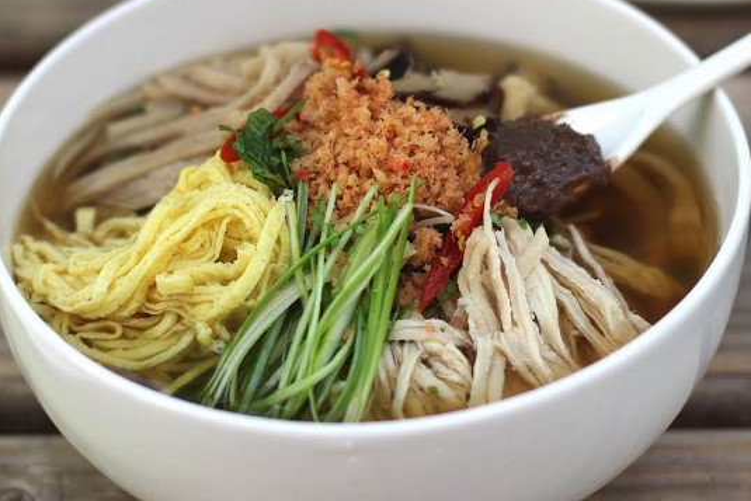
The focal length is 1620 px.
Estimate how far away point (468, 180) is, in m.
0.382
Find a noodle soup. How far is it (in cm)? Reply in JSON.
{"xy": [350, 235], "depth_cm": 36.3}
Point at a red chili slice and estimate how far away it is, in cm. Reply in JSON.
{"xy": [463, 230], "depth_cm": 36.6}
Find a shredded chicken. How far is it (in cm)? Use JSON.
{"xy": [510, 322], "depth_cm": 35.4}
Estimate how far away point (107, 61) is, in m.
0.440
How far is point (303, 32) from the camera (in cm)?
47.1
